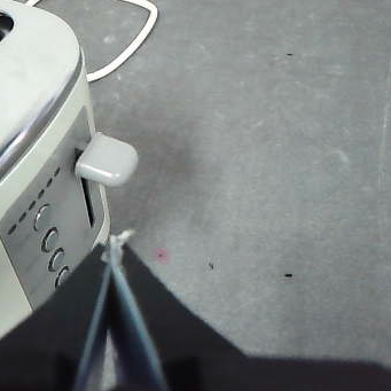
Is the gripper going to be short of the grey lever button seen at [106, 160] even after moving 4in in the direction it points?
Yep.
